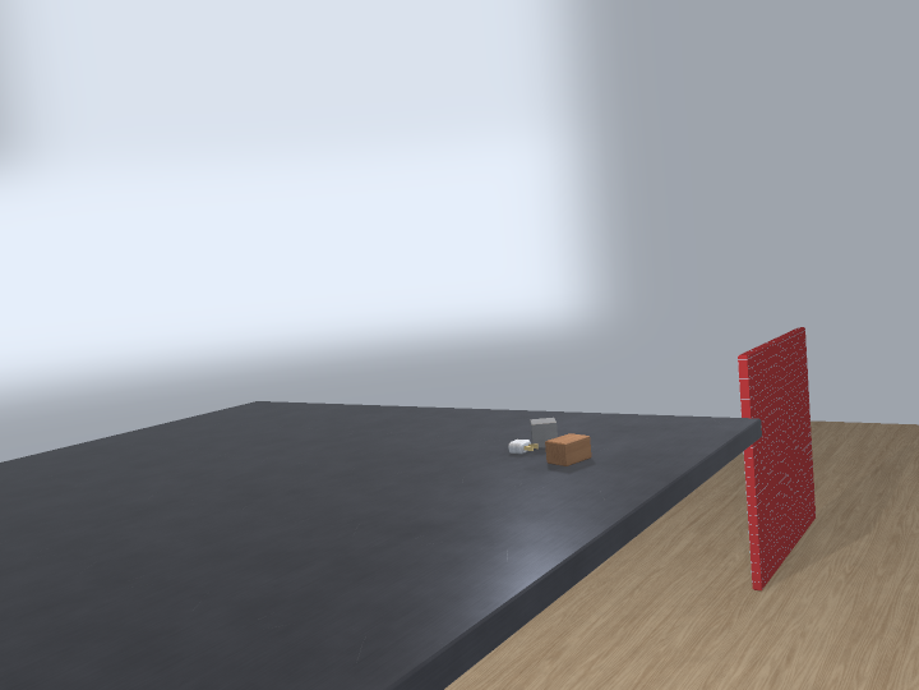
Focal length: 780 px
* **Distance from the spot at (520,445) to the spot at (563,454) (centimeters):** 9.9 cm
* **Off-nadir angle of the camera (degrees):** 85 deg
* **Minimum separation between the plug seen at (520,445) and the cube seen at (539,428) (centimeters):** 0.6 cm
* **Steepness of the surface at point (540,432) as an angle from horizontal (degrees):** 90 deg
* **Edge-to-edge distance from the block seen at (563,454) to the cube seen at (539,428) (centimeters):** 5.6 cm
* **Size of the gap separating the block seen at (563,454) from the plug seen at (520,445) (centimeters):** 5.1 cm
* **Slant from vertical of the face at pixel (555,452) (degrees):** 0 deg
